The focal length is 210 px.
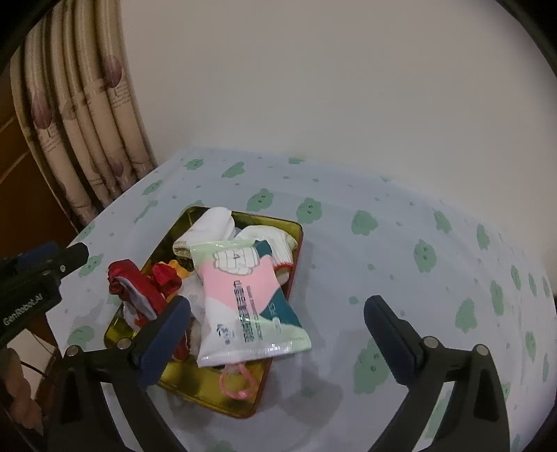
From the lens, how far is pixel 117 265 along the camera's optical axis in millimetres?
147

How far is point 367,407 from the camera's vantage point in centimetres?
15.8

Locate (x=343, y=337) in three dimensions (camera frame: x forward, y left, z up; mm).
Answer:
(220, -76, -117)

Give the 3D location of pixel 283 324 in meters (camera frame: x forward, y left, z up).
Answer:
(0.166, -0.005, -0.073)

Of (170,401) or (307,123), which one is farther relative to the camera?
(307,123)

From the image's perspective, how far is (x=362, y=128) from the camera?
0.374 m

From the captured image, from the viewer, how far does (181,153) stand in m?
0.572

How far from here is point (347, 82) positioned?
320mm

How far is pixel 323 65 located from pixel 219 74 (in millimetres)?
256

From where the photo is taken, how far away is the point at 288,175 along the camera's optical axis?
0.448 metres

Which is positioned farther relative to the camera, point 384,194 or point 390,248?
point 384,194

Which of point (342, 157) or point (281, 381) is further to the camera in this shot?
point (342, 157)

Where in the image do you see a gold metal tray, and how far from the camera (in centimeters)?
(212,399), 16.9 centimeters

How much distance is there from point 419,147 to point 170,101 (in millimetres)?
681

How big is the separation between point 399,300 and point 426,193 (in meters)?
0.290

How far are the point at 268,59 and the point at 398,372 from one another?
20.25 inches

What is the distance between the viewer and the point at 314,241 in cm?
32.4

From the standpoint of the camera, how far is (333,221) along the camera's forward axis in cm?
35.1
